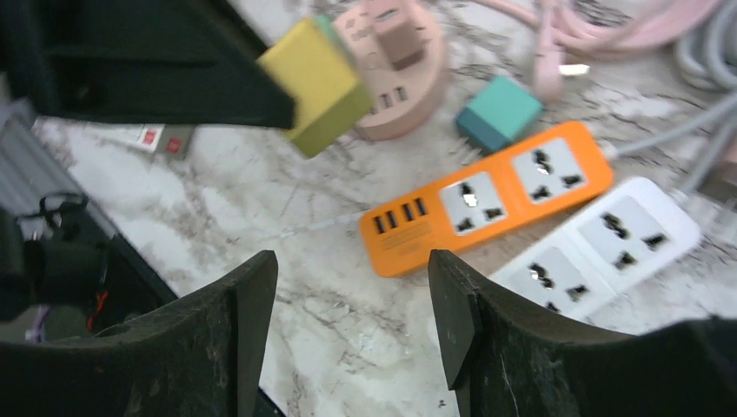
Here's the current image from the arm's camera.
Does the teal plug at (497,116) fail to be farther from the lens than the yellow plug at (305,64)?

no

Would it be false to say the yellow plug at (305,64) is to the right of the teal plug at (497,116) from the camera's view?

yes

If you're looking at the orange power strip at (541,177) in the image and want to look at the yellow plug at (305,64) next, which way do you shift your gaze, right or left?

left

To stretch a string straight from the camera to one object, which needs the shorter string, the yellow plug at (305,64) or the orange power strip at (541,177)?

the yellow plug

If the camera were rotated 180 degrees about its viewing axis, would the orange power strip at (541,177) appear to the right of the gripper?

no

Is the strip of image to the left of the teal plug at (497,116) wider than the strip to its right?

yes

